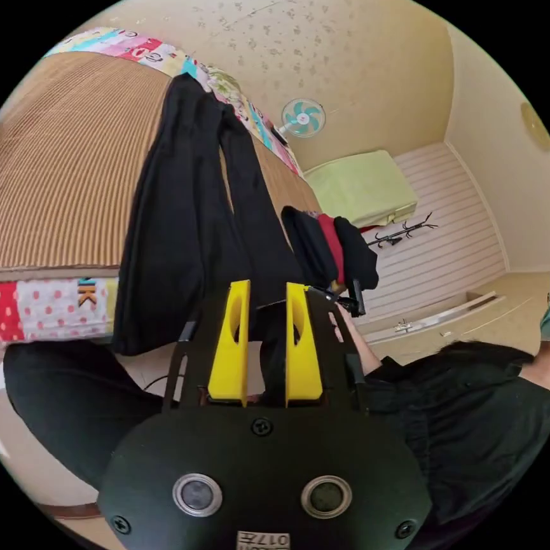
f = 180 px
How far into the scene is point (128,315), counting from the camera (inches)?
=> Roughly 6.6 inches.
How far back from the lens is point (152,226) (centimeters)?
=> Roughly 22.6 centimeters.
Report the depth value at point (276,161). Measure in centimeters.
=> Roughly 91.8 centimeters.
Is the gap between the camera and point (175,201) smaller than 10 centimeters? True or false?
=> False.
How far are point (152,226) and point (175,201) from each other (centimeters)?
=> Roughly 7.2 centimeters.
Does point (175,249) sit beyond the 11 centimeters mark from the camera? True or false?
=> True.
